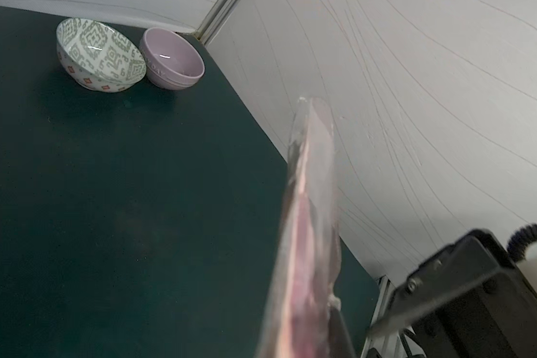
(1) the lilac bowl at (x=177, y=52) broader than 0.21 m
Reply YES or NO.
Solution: NO
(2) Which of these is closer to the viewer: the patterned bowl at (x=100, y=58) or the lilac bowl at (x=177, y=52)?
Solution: It looks like the patterned bowl is nearer.
